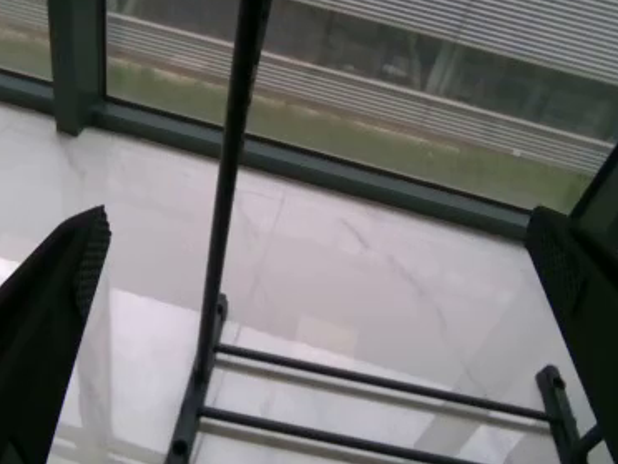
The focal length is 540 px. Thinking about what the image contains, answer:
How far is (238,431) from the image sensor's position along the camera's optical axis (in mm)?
939

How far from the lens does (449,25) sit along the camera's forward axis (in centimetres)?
135.6

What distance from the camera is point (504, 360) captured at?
1.194 meters

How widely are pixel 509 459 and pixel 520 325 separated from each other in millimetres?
351

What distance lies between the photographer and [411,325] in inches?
47.67

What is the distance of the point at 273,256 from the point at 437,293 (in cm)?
39.7

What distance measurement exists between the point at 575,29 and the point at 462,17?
26.7cm

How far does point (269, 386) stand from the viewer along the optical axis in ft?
3.364

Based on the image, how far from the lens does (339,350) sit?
3.658 ft

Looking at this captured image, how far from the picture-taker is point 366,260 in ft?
4.331

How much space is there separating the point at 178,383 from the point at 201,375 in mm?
76

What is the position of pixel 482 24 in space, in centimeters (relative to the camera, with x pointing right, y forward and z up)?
(41.5, 134.2, 50.0)

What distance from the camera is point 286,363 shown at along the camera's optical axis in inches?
40.67

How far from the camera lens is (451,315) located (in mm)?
1259

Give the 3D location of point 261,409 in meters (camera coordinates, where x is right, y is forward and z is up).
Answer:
(-0.087, 0.969, -0.320)

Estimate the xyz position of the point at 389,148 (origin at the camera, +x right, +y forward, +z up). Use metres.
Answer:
(0.223, 1.557, 0.233)
